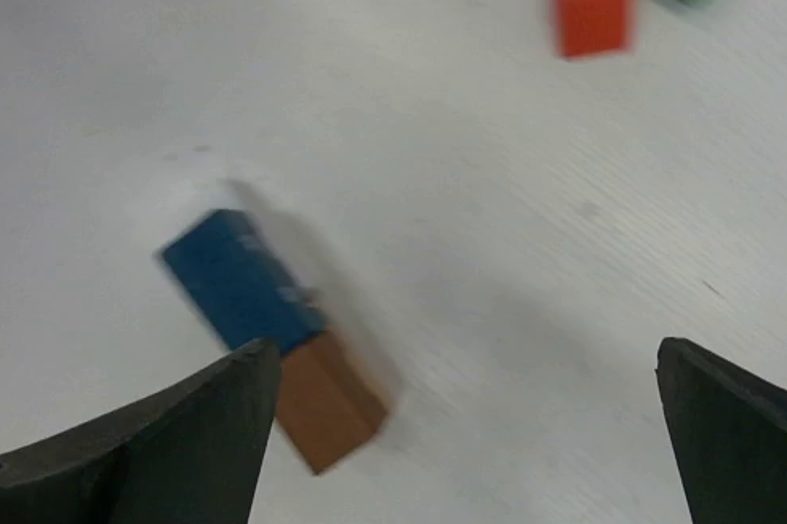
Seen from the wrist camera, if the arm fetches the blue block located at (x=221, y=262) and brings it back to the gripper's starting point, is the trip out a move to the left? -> yes
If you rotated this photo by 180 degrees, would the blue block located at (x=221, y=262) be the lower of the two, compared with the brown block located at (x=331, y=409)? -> yes
